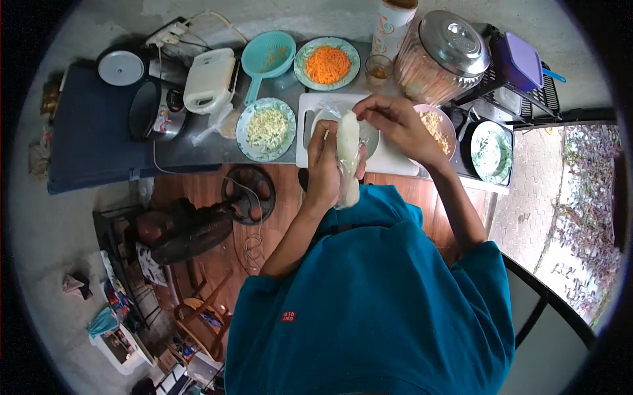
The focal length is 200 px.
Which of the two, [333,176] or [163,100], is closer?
[333,176]

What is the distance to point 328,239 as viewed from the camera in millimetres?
401

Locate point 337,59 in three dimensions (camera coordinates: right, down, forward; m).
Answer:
(0.064, -0.468, 0.546)

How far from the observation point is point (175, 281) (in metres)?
1.37

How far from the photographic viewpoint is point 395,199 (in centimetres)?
49.5

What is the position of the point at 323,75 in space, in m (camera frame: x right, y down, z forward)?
(0.018, -0.407, 0.562)

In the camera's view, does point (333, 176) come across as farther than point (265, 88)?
No

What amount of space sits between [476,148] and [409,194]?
2.756ft

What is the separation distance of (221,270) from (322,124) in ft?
6.02

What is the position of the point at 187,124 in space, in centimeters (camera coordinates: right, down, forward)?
(-56.6, -32.7, 69.2)

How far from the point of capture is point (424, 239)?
1.014 feet

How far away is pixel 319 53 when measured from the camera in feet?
1.78

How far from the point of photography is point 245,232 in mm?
1581

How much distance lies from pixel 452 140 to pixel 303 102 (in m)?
0.50

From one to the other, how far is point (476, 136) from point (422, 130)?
49.9 centimetres

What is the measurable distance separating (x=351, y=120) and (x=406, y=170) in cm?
52.3

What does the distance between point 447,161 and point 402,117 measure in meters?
0.08

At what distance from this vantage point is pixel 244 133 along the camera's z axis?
64.1 cm

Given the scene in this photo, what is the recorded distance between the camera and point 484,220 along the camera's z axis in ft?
4.37

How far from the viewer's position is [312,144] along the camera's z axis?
277mm
